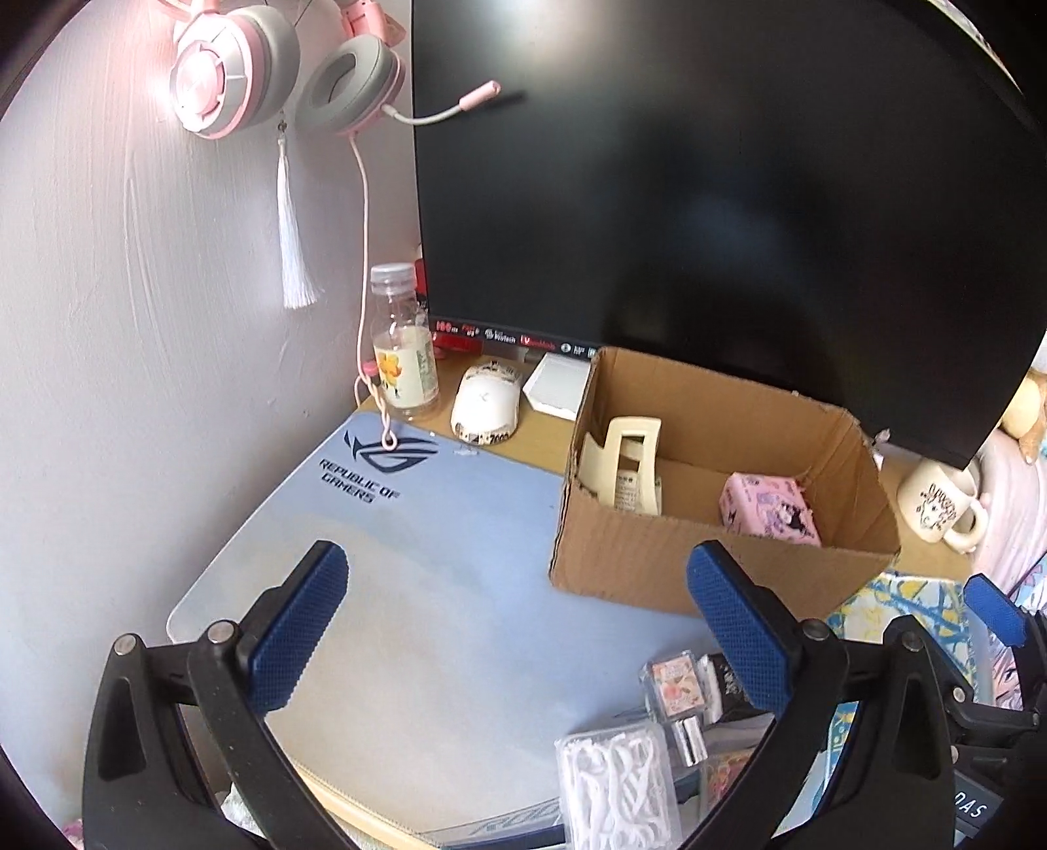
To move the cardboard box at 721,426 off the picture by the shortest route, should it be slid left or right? Right.
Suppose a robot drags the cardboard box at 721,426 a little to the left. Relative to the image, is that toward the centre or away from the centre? Toward the centre.
